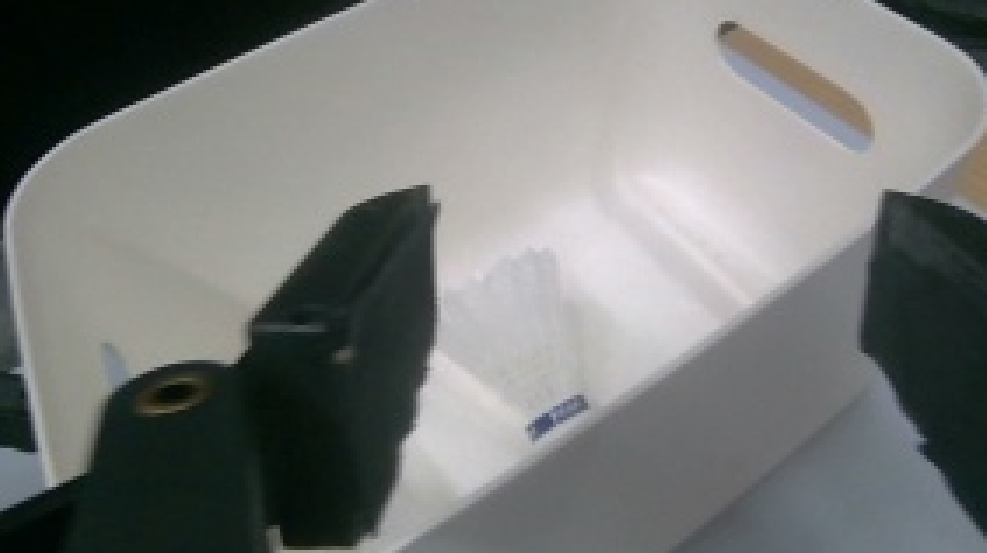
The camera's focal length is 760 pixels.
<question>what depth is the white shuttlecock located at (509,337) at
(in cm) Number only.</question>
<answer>34.8</answer>
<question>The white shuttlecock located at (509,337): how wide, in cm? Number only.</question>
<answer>5.4</answer>
